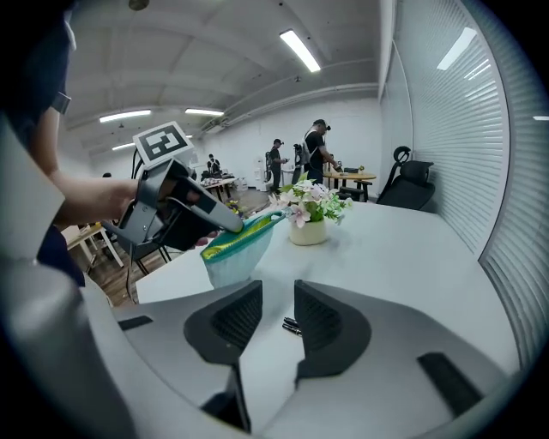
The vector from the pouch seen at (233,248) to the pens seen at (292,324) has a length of 17 centimeters.
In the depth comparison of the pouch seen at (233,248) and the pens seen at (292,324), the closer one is the pouch.
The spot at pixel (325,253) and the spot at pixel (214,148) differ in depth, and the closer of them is the spot at pixel (325,253).
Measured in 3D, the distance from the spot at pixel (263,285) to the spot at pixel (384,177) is 357 centimeters.
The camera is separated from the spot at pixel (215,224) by 16 centimeters.
